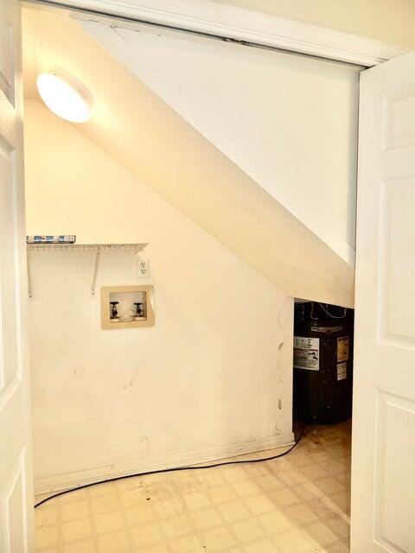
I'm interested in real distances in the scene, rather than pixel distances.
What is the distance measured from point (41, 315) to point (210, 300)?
91 cm

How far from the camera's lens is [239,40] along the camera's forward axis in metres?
1.38

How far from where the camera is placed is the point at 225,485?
7.44 feet

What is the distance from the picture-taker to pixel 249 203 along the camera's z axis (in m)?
1.73

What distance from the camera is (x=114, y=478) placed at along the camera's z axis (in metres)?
2.33

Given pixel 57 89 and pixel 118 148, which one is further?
pixel 118 148

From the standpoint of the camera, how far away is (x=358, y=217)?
63.8 inches

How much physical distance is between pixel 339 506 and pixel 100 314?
150 cm

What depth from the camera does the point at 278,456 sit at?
8.41ft

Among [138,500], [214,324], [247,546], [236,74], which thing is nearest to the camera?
[236,74]

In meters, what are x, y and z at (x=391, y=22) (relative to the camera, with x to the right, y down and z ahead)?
(0.65, -0.89, 1.53)

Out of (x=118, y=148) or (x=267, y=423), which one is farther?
(x=267, y=423)

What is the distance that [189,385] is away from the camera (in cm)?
249

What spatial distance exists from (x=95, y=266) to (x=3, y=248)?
121cm

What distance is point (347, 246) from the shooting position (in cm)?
166

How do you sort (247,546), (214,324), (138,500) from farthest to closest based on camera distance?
(214,324) → (138,500) → (247,546)

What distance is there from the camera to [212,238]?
97.0 inches

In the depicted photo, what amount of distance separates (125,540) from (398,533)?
1.09 m

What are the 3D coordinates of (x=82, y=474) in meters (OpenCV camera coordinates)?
(-0.65, 1.04, 2.28)

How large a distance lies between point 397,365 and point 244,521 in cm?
105

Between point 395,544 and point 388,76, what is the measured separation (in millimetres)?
1630

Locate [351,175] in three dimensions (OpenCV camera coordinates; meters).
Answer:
(0.55, -0.38, 1.66)

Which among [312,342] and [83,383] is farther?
[312,342]
